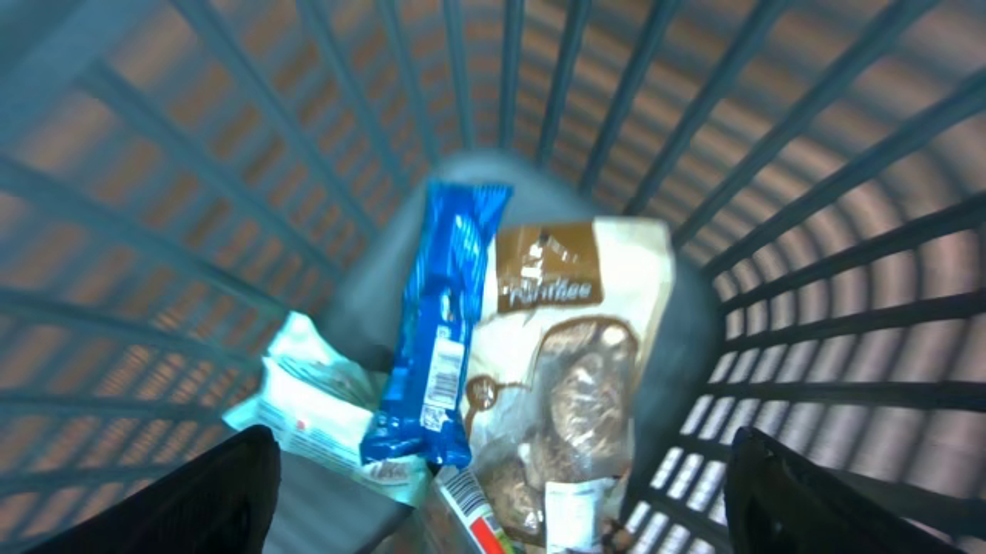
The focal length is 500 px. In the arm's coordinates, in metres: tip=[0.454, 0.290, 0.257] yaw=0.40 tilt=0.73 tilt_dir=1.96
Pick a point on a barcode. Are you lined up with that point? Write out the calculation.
Barcode: pixel (464, 487)
Spot straight below the gripper: (491, 432)
Offset right in the image ≈ -0.014 m
Offset up in the image ≈ -0.029 m
Image right, in the arm's axes = (cos(yaw), sin(yaw)) = (cos(0.40), sin(0.40)) = (0.921, 0.389)
Image up, in the arm's axes = (-sin(yaw), cos(yaw)) = (-0.389, 0.921)
Move = offset right · image right + offset up · image up = -0.014 · (0.921, 0.389) + (-0.029) · (-0.389, 0.921) = (-0.002, -0.032) m
New position = tip + move = (0.454, 0.290) + (-0.002, -0.032) = (0.452, 0.258) m
Distance to move = √((-0.002)² + (-0.032)²) = 0.032 m
Lined up (within 0.02 m)? 0.032 ≥ 0.02, so no
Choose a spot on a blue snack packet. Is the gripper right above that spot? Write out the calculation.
Blue snack packet: pixel (416, 428)
Spot straight below the gripper: (491, 432)
Offset right in the image ≈ -0.038 m
Offset up in the image ≈ 0.003 m
Image right, in the arm's axes = (cos(yaw), sin(yaw)) = (cos(0.40), sin(0.40)) = (0.921, 0.389)
Image up, in the arm's axes = (-sin(yaw), cos(yaw)) = (-0.389, 0.921)
Move = offset right · image right + offset up · image up = -0.038 · (0.921, 0.389) + 0.003 · (-0.389, 0.921) = (-0.036, -0.012) m
New position = tip + move = (0.454, 0.290) + (-0.036, -0.012) = (0.418, 0.278) m
Distance to move = √((-0.036)² + (-0.012)²) = 0.038 m
Lined up (within 0.02 m)? 0.038 ≥ 0.02, so no
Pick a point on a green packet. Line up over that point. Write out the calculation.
Green packet: pixel (316, 399)
Spot straight below the gripper: (491, 432)
Offset right in the image ≈ -0.099 m
Offset up in the image ≈ 0.018 m
Image right, in the arm's axes = (cos(yaw), sin(yaw)) = (cos(0.40), sin(0.40)) = (0.921, 0.389)
Image up, in the arm's axes = (-sin(yaw), cos(yaw)) = (-0.389, 0.921)
Move = offset right · image right + offset up · image up = -0.099 · (0.921, 0.389) + 0.018 · (-0.389, 0.921) = (-0.098, -0.022) m
New position = tip + move = (0.454, 0.290) + (-0.098, -0.022) = (0.356, 0.268) m
Distance to move = √((-0.098)² + (-0.022)²) = 0.100 m
Lined up before the move (within 0.02 m)? 0.100 ≥ 0.02, so no
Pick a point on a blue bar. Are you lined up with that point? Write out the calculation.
Blue bar: pixel (663, 168)
Spot straight below the gripper: (491, 432)
Offset right in the image ≈ 0.095 m
Offset up in the image ≈ 0.141 m
Image right, in the arm's axes = (cos(yaw), sin(yaw)) = (cos(0.40), sin(0.40)) = (0.921, 0.389)
Image up, in the arm's axes = (-sin(yaw), cos(yaw)) = (-0.389, 0.921)
Move = offset right · image right + offset up · image up = 0.095 · (0.921, 0.389) + 0.141 · (-0.389, 0.921) = (0.033, 0.167) m
New position = tip + move = (0.454, 0.290) + (0.033, 0.167) = (0.487, 0.457) m
Distance to move = √(0.033² + 0.167²) = 0.170 m
Lined up (within 0.02 m)? 0.170 ≥ 0.02, so no
